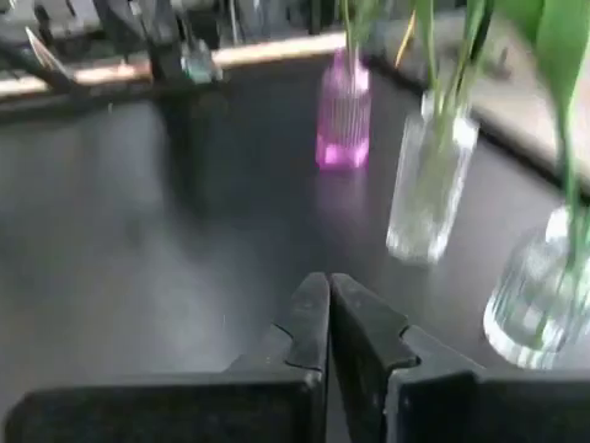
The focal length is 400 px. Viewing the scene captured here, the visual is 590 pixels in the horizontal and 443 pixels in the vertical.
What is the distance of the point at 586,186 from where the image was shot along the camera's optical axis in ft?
1.365

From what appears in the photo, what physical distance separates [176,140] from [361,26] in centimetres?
29.1

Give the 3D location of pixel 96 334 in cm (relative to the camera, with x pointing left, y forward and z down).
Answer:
(15.6, 31.3, 8.8)

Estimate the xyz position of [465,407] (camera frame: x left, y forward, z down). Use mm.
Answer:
(-16, 38, 18)

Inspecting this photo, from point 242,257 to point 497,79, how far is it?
3.226m

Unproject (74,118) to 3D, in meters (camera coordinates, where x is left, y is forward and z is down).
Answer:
(0.341, 0.616, -0.158)

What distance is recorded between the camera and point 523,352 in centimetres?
27.3

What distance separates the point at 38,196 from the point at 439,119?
0.435 m

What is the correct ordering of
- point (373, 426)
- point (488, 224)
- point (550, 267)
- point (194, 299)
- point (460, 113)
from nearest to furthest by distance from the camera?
point (373, 426) < point (550, 267) < point (460, 113) < point (194, 299) < point (488, 224)

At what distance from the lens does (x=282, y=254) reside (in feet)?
1.237

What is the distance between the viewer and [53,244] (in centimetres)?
39.4

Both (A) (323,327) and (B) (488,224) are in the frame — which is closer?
(A) (323,327)

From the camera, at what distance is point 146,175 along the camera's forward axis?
48.7 centimetres

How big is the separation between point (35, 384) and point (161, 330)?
9.1cm

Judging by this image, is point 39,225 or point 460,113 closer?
point 460,113

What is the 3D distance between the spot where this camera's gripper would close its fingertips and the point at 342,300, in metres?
0.022

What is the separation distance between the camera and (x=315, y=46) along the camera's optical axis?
818 mm

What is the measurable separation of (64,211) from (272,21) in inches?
127.67

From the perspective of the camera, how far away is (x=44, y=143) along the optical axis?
1.830ft

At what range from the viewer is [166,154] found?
52.3 centimetres

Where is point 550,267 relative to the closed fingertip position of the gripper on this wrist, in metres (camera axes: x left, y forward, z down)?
(-0.151, 0.143, 0.011)

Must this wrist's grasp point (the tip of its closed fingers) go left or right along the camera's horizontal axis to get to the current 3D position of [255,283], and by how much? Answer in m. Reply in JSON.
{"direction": "left", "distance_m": 0.046}

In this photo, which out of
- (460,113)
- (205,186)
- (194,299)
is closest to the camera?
(460,113)

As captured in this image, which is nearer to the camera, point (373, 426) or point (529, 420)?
point (529, 420)

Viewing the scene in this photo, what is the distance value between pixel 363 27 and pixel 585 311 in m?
0.311

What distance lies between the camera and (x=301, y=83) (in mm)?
707

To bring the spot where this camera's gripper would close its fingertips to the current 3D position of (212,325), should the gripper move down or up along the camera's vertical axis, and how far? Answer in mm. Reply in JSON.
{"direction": "down", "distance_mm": 64}
